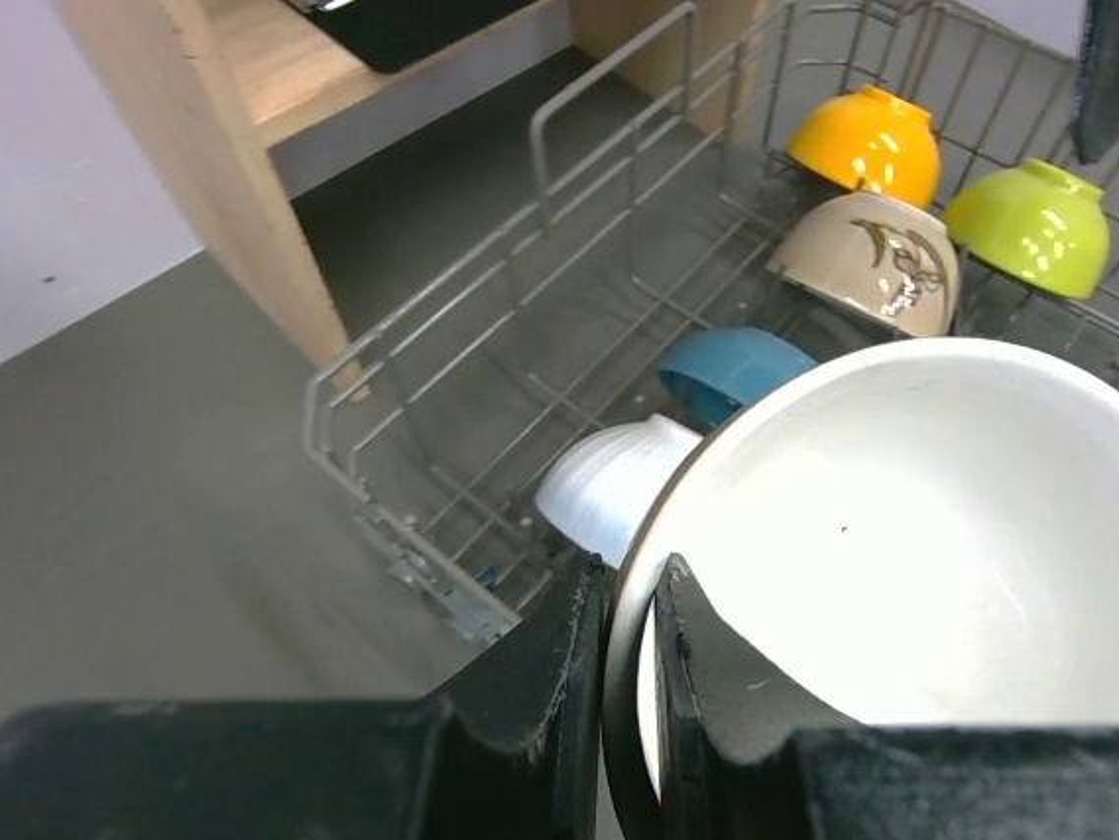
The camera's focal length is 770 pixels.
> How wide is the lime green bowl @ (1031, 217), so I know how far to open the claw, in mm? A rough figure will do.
It measures about 97 mm.
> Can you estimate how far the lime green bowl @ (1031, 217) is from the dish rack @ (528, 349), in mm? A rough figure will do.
Around 337 mm, point to point.
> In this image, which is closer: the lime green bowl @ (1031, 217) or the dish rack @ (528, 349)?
The lime green bowl is closer.
